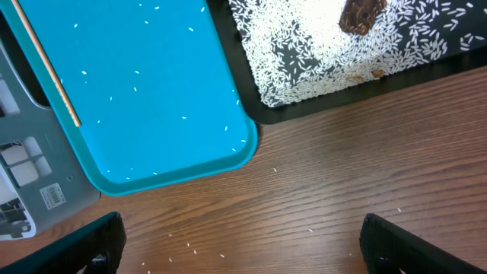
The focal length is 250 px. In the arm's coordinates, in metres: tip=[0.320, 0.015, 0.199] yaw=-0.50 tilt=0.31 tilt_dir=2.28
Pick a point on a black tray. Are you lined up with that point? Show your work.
Black tray: at (470, 60)
Going straight down, the gripper lands at: (292, 116)
Gap right in the image ≈ 0.146 m
Gap up in the image ≈ 0.059 m
Image right, in the arm's axes = (cos(yaw), sin(yaw)) = (cos(-0.50), sin(-0.50)) = (0.878, -0.479)
Image up, in the arm's axes = (-sin(yaw), cos(yaw)) = (0.479, 0.878)
Move = gap right · image right + gap up · image up = 0.146 · (0.878, -0.479) + 0.059 · (0.479, 0.878) = (0.156, -0.018) m
New position = tip + move = (0.320, 0.015) + (0.156, -0.018) = (0.476, -0.003) m
Distance to move = √(0.156² + (-0.018)²) = 0.157 m
Lined up (within 0.02 m)? 0.157 ≥ 0.02, so no
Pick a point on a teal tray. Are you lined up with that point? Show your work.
Teal tray: at (166, 132)
Going straight down, the gripper lands at: (292, 116)
Gap right in the image ≈ -0.171 m
Gap up in the image ≈ -0.040 m
Image right, in the arm's axes = (cos(yaw), sin(yaw)) = (cos(-0.50), sin(-0.50)) = (0.878, -0.479)
Image up, in the arm's axes = (-sin(yaw), cos(yaw)) = (0.479, 0.878)
Move = gap right · image right + gap up · image up = -0.171 · (0.878, -0.479) + (-0.040) · (0.479, 0.878) = (-0.169, 0.047) m
New position = tip + move = (0.320, 0.015) + (-0.169, 0.047) = (0.151, 0.062) m
Distance to move = √((-0.169)² + 0.047²) = 0.175 m
Lined up (within 0.02 m)? 0.175 ≥ 0.02, so no
